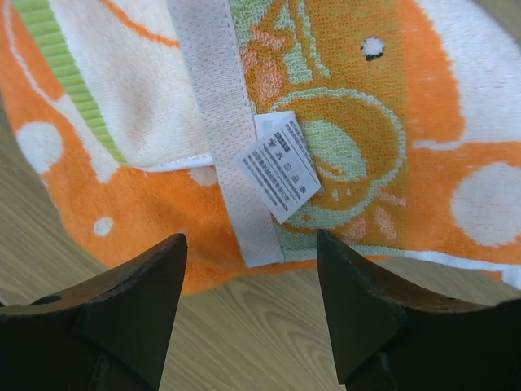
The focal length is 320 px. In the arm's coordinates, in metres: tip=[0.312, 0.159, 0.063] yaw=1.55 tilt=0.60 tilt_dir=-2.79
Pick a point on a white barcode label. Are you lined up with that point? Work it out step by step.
White barcode label: pixel (278, 163)
Where the gripper would land, going straight down: (255, 231)
Error right in the picture ~ 0.012 m
Error up in the picture ~ 0.035 m
Picture right, in the arm's axes = (cos(yaw), sin(yaw)) = (cos(1.55), sin(1.55)) = (0.021, 1.000)
Picture up, in the arm's axes = (-sin(yaw), cos(yaw)) = (-1.000, 0.021)
Move = error right * picture right + error up * picture up = 0.012 * (0.021, 1.000) + 0.035 * (-1.000, 0.021) = (-0.035, 0.013) m
Target = tip + move = (0.312, 0.159) + (-0.035, 0.013) = (0.277, 0.172) m
Distance to move = sqrt((-0.035)**2 + 0.013**2) = 0.037 m
Lined up (within 0.02 m)? 0.037 >= 0.02, so no
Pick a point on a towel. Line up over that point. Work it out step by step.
Towel: pixel (125, 105)
Where the gripper would land, going straight down: (255, 231)
Error right in the picture ~ -0.058 m
Error up in the picture ~ 0.060 m
Picture right, in the arm's axes = (cos(yaw), sin(yaw)) = (cos(1.55), sin(1.55)) = (0.021, 1.000)
Picture up, in the arm's axes = (-sin(yaw), cos(yaw)) = (-1.000, 0.021)
Move = error right * picture right + error up * picture up = -0.058 * (0.021, 1.000) + 0.060 * (-1.000, 0.021) = (-0.061, -0.057) m
Target = tip + move = (0.312, 0.159) + (-0.061, -0.057) = (0.251, 0.102) m
Distance to move = sqrt((-0.061)**2 + (-0.057)**2) = 0.083 m
Lined up before moving (within 0.02 m)? 0.083 >= 0.02, so no
